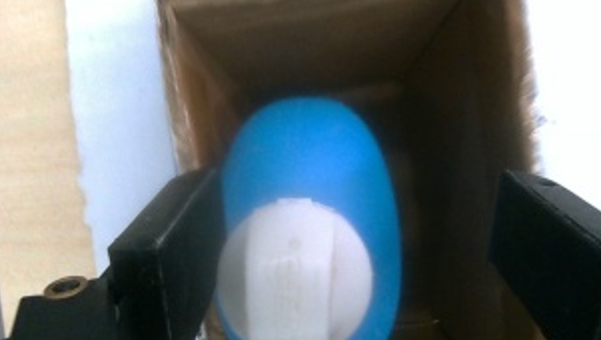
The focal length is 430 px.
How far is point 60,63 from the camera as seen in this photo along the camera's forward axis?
30.8cm

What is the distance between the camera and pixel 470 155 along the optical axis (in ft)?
0.553

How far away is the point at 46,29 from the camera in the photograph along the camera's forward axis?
1.017 feet

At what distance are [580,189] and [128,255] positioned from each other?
291 millimetres

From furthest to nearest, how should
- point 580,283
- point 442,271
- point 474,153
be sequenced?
point 442,271
point 474,153
point 580,283

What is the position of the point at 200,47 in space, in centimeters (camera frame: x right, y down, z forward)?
(-3.3, -4.1, 14.6)

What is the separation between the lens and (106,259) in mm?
295

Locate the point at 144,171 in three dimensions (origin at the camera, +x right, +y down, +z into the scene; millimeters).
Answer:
(-104, 1, 293)

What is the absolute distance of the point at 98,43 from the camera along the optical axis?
30.0 cm

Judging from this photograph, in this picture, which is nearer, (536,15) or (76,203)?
(536,15)

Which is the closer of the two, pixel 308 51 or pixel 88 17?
pixel 308 51

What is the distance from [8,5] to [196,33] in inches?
10.17

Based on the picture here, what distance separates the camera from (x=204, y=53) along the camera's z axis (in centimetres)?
14.9

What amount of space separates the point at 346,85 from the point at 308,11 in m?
0.118

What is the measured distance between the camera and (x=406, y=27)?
16.4cm

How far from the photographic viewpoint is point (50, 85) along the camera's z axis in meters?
0.308

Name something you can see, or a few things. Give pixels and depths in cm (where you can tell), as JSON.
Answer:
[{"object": "blue bottle", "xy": [310, 183]}, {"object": "white cap", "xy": [292, 289]}, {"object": "open cardboard box", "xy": [332, 23], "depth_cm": 14.6}]

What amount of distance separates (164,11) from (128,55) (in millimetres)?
194
